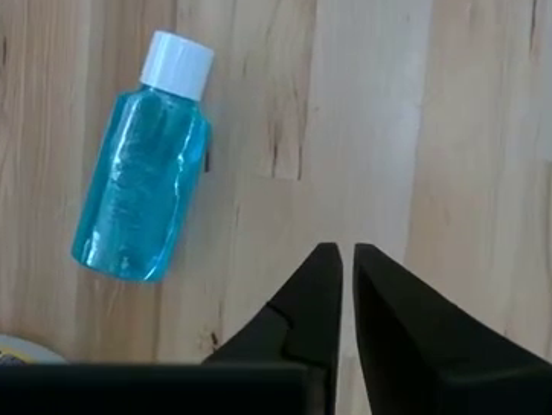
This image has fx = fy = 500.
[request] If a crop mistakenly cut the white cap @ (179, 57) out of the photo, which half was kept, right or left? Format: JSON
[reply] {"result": "right"}
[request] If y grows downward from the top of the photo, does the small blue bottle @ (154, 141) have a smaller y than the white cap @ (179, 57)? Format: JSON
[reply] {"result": "no"}
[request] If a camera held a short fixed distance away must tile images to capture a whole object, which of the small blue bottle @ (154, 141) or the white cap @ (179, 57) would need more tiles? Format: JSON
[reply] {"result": "the small blue bottle"}
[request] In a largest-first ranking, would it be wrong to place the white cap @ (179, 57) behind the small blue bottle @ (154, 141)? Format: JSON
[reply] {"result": "no"}
